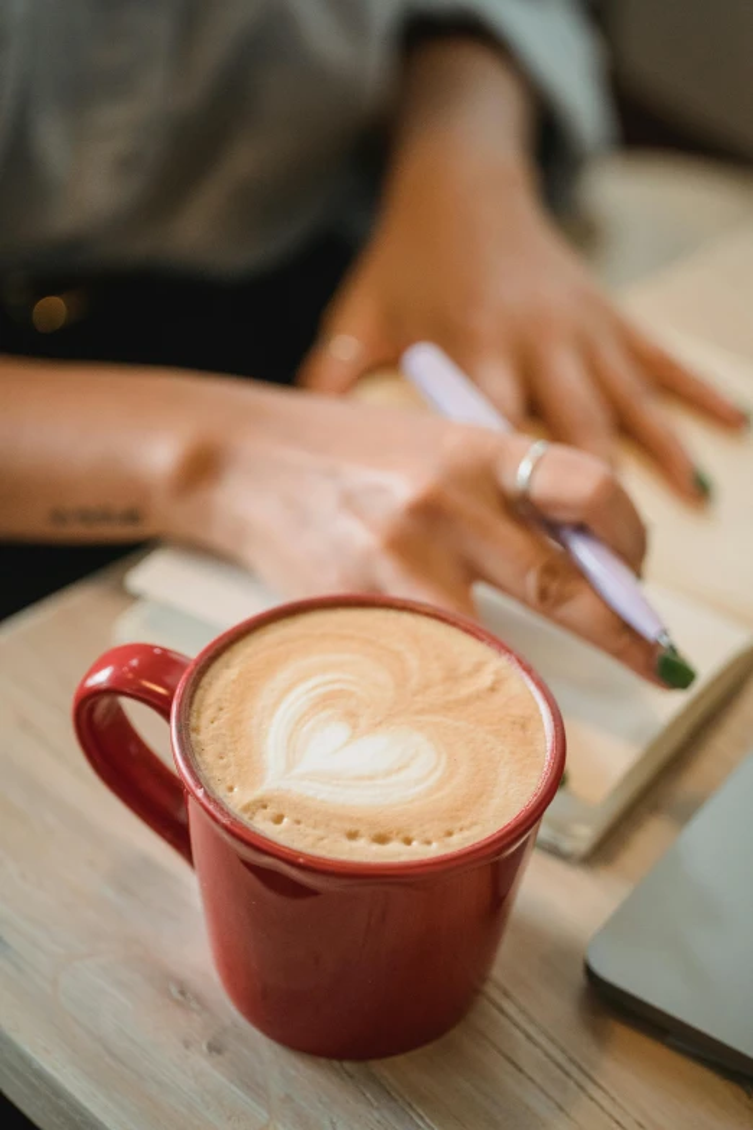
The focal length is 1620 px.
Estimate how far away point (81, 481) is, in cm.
50.6
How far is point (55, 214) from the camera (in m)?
0.606
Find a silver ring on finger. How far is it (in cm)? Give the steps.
Position in the image: (527, 472)
Edge pixels: (517, 505), (538, 440)
Size in pixels = sqrt((538 - 517)**2 + (505 - 440)**2) = 68 px
Real size ~ 2.0 cm
Depth = focal length * real size / size in pixels = 1620 * 2.0 / 68 = 47.6 cm
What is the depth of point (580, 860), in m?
0.417
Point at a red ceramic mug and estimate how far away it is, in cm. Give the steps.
Position in the image: (312, 905)
Edge pixels: (82, 680), (468, 1005)
Size in pixels = sqrt((468 - 82)**2 + (1005 - 680)**2) = 505 px
Real size ~ 11.1 cm
Depth = focal length * real size / size in pixels = 1620 * 11.1 / 505 = 35.6 cm
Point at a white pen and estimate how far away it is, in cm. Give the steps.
Position in the image: (569, 536)
Edge pixels: (413, 345), (690, 683)
Size in pixels = sqrt((690 - 413)**2 + (683 - 345)**2) = 437 px
Real size ~ 12.3 cm
Depth = focal length * real size / size in pixels = 1620 * 12.3 / 437 = 45.6 cm
